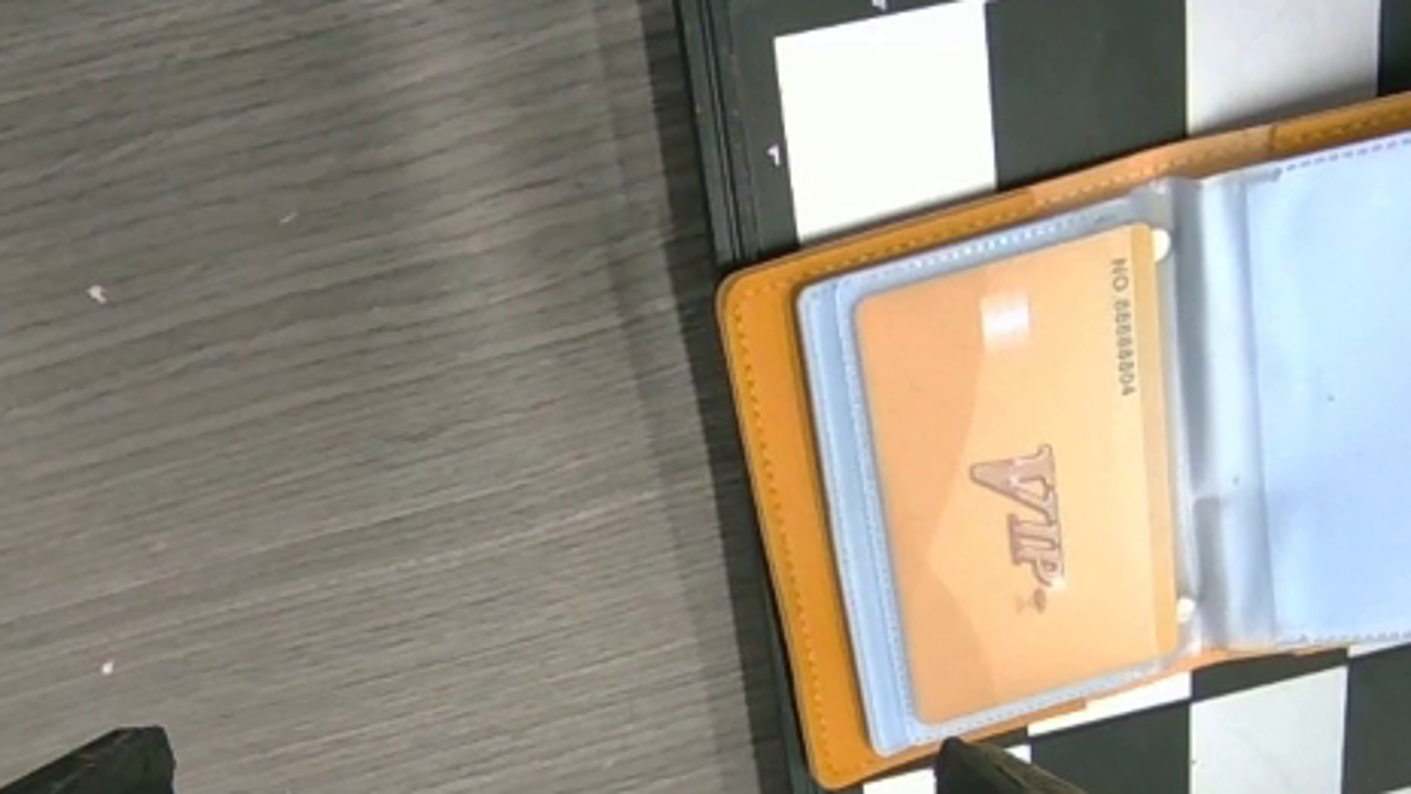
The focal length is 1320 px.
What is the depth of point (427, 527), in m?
0.259
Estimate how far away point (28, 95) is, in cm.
22.0
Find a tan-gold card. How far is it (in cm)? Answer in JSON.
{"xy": [1014, 345], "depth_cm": 23.0}
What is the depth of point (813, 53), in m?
0.217
